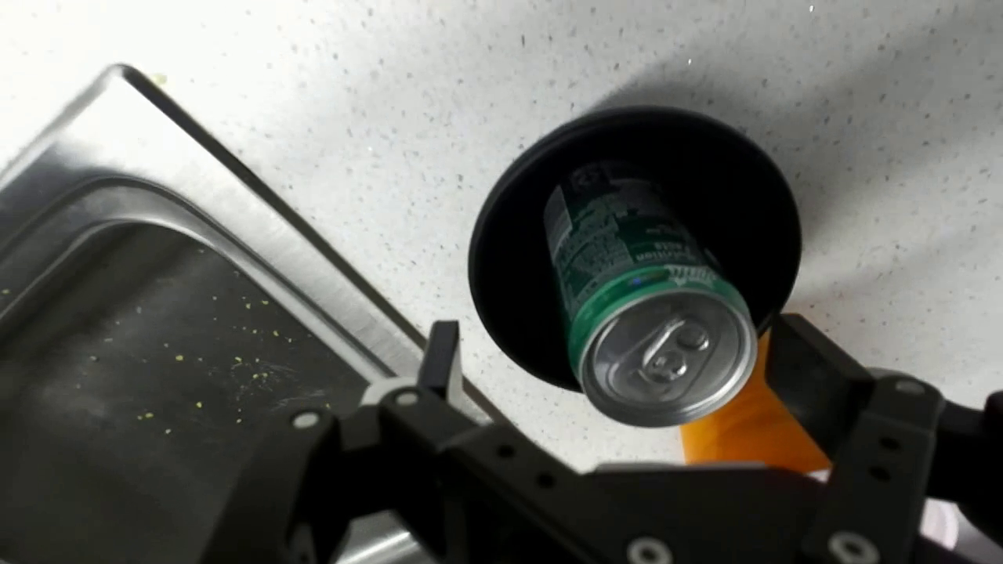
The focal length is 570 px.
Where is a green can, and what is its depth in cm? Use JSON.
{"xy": [627, 243], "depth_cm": 18.7}
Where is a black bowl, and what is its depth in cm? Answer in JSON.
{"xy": [509, 275], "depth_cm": 25.0}
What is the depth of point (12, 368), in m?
0.363
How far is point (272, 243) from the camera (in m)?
0.277
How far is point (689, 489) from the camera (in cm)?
9.1
